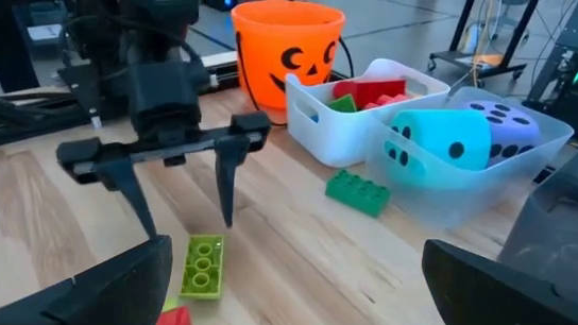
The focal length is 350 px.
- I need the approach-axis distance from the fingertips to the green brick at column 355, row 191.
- ~10.2 inches
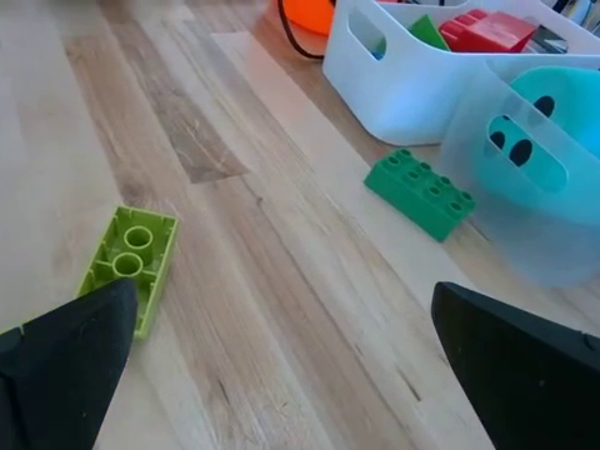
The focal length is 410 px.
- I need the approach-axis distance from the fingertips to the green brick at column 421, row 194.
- ~6.0 inches
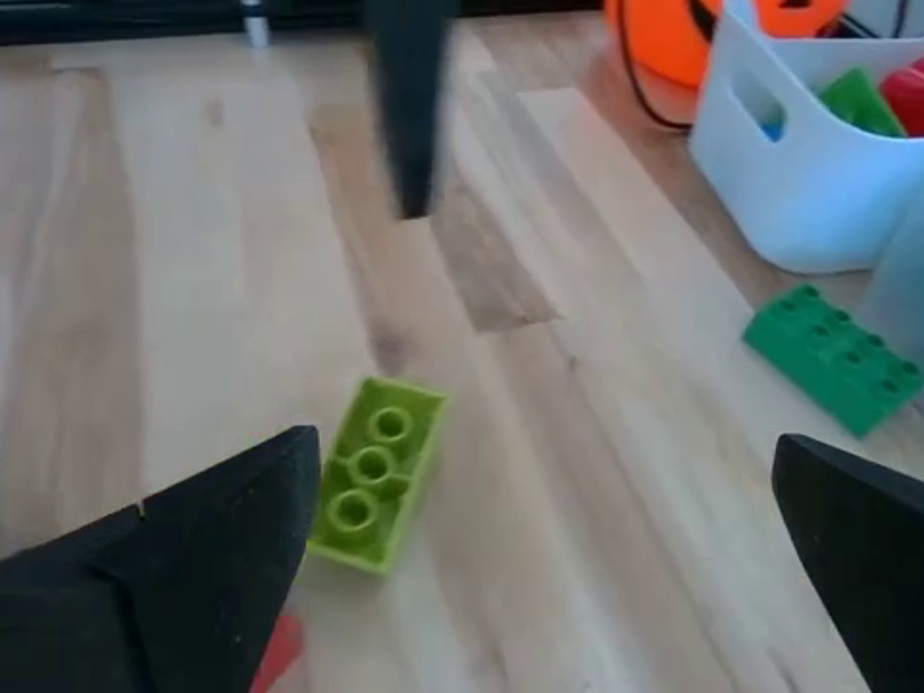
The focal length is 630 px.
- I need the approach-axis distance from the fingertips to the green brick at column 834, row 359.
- ~5.4 inches
